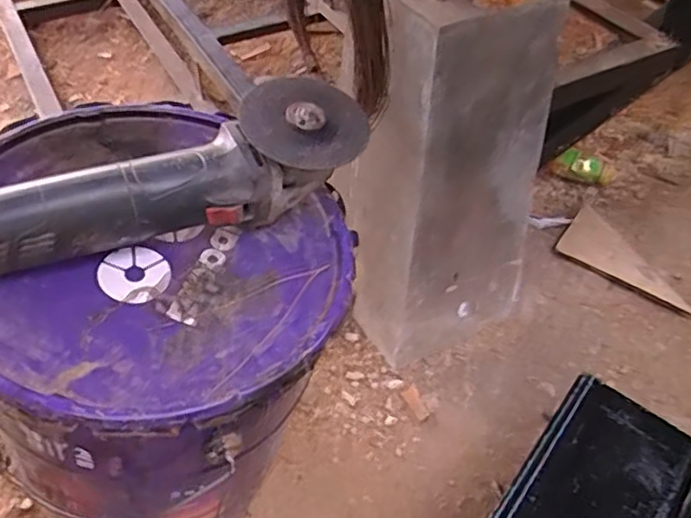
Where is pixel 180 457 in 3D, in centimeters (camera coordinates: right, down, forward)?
(-11.7, 14.2, 46.1)

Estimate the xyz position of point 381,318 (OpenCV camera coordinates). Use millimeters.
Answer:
(48, 79, 855)

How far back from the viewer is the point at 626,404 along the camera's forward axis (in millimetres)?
683

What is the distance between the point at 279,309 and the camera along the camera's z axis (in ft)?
1.549

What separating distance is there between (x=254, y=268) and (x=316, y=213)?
0.252 feet

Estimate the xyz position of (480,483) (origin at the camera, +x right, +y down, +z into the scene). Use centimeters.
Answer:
(16.5, 27.4, 77.2)

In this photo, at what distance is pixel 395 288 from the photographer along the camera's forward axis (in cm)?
79.4

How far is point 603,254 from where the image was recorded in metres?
1.044

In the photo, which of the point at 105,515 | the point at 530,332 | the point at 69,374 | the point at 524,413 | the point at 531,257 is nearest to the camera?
the point at 69,374

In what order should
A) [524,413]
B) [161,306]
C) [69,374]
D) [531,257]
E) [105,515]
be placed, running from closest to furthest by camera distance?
[69,374], [161,306], [105,515], [524,413], [531,257]

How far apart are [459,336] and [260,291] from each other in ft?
1.601

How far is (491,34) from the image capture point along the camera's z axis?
59.7 cm

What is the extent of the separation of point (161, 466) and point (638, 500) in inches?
17.77

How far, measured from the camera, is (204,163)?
46.7 cm

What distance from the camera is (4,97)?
1.307m

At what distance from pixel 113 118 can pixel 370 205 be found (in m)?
0.321

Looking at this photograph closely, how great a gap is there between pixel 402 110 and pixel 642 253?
0.639 meters

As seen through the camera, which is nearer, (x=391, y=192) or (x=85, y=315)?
(x=85, y=315)

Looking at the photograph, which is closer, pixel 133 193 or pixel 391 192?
pixel 133 193

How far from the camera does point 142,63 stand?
1442 mm

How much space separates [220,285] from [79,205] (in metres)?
0.112

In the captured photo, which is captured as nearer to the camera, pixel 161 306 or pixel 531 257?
pixel 161 306

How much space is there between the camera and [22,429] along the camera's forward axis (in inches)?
17.44
